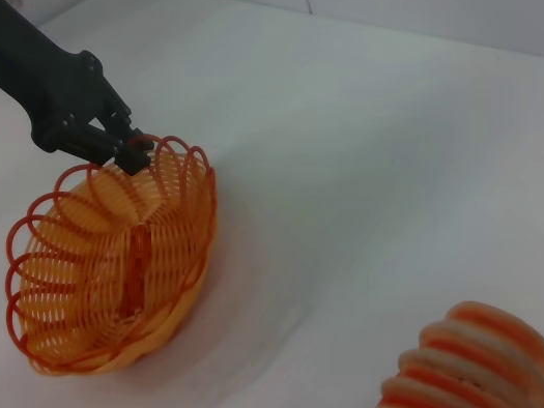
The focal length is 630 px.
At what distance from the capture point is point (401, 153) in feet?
1.399

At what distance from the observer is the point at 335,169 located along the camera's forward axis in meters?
0.435

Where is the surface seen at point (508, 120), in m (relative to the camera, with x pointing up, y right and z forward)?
(0.055, 0.156, 0.420)

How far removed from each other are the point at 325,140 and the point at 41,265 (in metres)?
0.215

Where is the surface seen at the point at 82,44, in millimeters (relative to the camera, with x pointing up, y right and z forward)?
(195, -231, 760)

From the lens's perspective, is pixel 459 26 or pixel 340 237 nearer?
pixel 340 237

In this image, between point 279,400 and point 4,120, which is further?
point 4,120

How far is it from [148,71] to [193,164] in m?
0.264

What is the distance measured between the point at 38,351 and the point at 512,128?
1.046 feet

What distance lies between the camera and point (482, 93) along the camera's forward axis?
1.477 ft

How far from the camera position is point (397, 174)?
0.413 m

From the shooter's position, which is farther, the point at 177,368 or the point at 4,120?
the point at 4,120

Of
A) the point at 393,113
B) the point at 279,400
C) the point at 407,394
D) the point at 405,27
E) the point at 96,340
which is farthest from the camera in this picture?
the point at 405,27

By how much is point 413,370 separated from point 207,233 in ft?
0.510

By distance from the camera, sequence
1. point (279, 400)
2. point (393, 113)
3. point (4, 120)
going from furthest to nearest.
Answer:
point (4, 120) → point (393, 113) → point (279, 400)

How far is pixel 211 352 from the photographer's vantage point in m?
0.346

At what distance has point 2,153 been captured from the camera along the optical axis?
23.72 inches

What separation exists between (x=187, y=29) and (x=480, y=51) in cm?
33.8

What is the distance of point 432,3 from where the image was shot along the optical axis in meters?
0.504

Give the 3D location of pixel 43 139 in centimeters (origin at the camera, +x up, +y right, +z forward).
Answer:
(3.8, -13.6, 37.1)

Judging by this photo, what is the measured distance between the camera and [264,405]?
0.312 m

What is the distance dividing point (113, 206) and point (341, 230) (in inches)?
6.14

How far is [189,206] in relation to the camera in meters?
0.410
